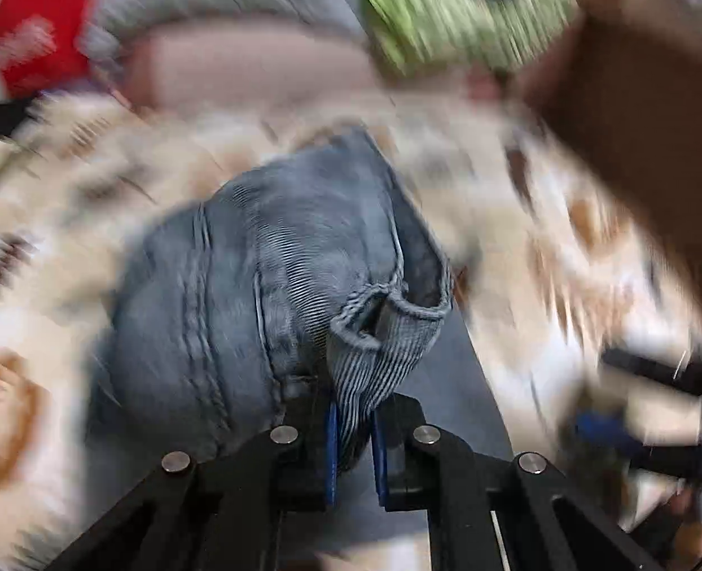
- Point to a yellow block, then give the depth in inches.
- I can't find the yellow block in this picture.
